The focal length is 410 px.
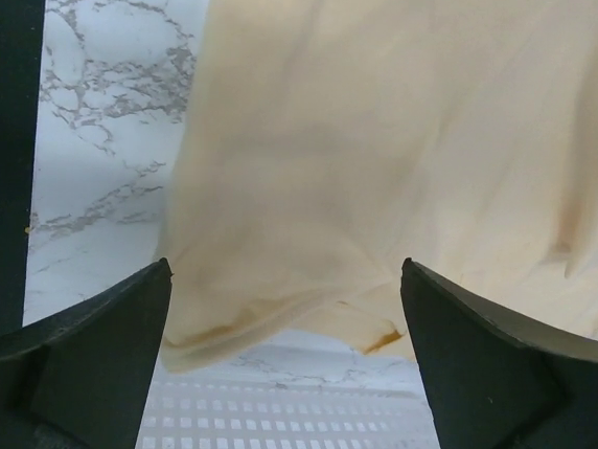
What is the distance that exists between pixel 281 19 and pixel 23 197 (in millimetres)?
131

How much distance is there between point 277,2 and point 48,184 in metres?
0.118

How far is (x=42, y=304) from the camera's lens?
210mm

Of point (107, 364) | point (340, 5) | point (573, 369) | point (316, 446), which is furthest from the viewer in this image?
point (316, 446)

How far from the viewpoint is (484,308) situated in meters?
0.102

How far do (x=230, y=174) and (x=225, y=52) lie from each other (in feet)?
0.172

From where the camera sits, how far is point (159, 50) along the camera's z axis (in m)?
0.143

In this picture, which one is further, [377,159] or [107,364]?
[377,159]

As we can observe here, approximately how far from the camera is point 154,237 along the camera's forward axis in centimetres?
19.6

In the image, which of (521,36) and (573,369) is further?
(521,36)

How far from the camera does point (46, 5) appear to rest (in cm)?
12.8

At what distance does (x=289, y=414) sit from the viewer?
30.5 centimetres

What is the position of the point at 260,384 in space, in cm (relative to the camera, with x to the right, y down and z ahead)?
(-2.8, 11.7, 30.0)

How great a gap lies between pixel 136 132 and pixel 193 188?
0.035m

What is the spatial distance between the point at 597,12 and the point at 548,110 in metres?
0.042

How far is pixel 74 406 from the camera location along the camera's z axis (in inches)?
3.28

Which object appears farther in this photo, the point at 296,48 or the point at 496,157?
the point at 496,157

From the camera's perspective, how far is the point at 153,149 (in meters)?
0.167

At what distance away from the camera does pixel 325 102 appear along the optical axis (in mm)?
167

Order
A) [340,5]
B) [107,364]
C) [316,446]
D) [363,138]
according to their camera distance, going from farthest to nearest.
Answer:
[316,446] → [363,138] → [340,5] → [107,364]

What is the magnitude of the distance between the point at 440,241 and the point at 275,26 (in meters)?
0.150

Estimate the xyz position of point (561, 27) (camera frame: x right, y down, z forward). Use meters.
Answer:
(0.107, -0.080, 0.166)

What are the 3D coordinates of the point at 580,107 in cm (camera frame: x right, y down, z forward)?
(13.3, -5.5, 19.3)
